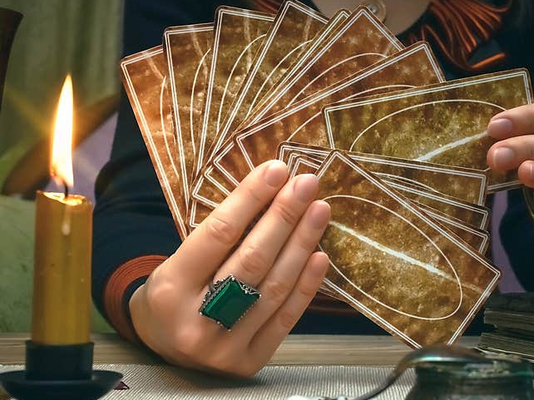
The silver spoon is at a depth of 627 millimetres.
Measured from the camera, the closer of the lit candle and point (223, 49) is the lit candle.
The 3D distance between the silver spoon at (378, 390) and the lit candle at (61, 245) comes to 183 millimetres.
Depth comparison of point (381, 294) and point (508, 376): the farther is point (381, 294).
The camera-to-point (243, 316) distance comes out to 807 millimetres.
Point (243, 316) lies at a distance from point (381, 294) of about 104 millimetres.
